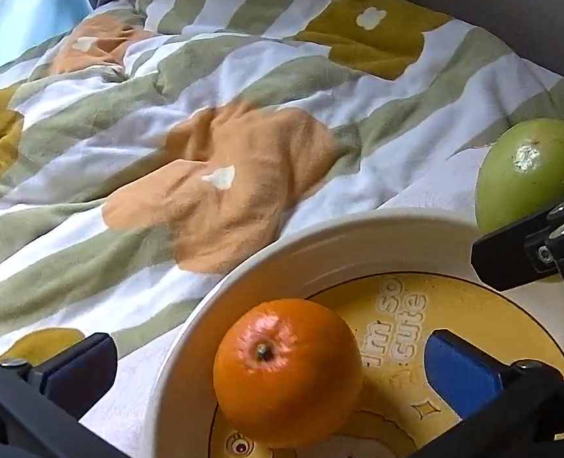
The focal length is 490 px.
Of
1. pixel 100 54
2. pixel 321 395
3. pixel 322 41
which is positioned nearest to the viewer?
pixel 321 395

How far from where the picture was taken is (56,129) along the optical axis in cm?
63.0

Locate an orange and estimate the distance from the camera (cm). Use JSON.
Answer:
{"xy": [287, 370], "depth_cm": 16.8}

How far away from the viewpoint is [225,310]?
209mm

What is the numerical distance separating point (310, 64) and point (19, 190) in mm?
448

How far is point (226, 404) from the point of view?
0.583 ft

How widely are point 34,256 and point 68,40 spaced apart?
0.58m

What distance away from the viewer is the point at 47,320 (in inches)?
19.06

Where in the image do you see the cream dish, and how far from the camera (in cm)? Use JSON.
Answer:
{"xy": [342, 239], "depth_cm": 22.6}

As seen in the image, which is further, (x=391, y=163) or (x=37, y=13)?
(x=37, y=13)

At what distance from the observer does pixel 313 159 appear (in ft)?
1.85

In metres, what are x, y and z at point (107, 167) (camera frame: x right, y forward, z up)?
(-0.230, 0.612, 0.081)

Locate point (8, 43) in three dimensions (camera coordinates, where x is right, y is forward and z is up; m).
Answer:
(-0.734, 1.093, 0.501)

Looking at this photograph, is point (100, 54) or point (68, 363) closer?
point (68, 363)

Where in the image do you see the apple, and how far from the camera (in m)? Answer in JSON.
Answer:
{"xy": [540, 172], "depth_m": 0.134}

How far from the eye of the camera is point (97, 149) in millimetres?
620

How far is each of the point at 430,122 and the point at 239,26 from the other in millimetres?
455

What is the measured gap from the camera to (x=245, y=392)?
0.17m

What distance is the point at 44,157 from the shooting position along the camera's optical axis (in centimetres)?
62.3

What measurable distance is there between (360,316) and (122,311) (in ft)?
1.06
